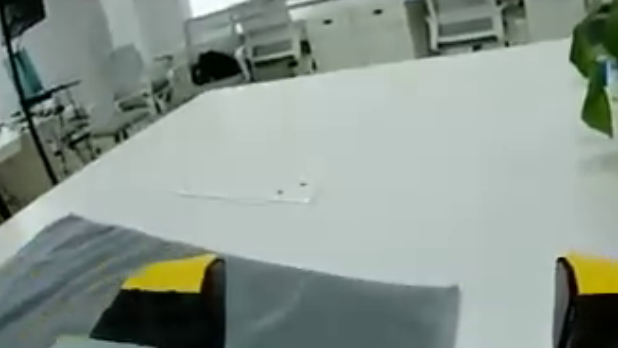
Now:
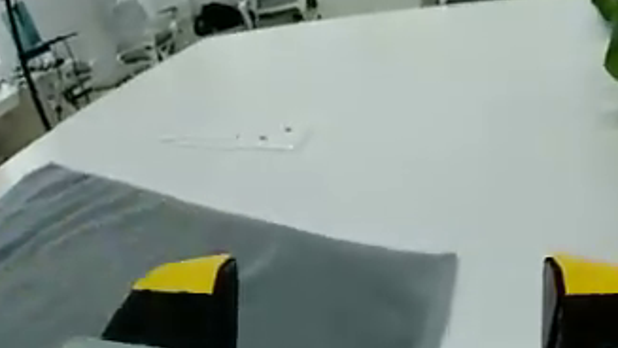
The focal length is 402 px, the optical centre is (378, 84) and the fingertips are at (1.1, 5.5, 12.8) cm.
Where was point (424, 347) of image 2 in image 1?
out of view
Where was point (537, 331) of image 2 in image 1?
[548, 333]
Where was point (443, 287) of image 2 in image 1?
[449, 315]
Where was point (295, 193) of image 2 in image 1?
[314, 242]
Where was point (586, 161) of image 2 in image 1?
[566, 203]
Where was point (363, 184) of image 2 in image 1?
[374, 231]
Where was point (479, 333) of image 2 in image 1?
out of view
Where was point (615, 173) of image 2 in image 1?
[591, 211]
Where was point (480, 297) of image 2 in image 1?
[481, 322]
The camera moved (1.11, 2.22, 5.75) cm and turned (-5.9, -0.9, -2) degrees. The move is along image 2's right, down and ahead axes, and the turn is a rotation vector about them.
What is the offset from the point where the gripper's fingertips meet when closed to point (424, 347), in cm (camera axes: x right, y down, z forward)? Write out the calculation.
In image 1: out of view, so can't triangulate
Depth: about 19.6 cm
Right of the camera: about 2.7 cm
Down from the camera: about 15.3 cm
Offset = (right, down, depth) - fingertips = (2.7, 15.3, 19.6) - (1.1, 5.5, 12.8) = (1.6, 9.8, 6.8) cm
Would closing now pinch that exact spot? no
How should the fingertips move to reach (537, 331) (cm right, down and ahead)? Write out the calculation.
In image 1: (548, 333)
Lens distortion: too large to triangulate
Depth: about 18.7 cm
Right of the camera: about 9.2 cm
Down from the camera: about 14.4 cm
Offset = (right, down, depth) - fingertips = (9.2, 14.4, 18.7) - (1.1, 5.5, 12.8) = (8.1, 8.9, 5.9) cm
Would closing now pinch that exact spot? no
